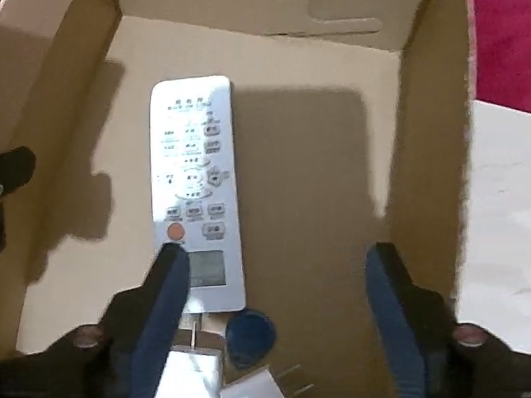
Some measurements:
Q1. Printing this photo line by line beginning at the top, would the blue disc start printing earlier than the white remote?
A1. no

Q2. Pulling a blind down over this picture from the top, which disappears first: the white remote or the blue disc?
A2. the white remote

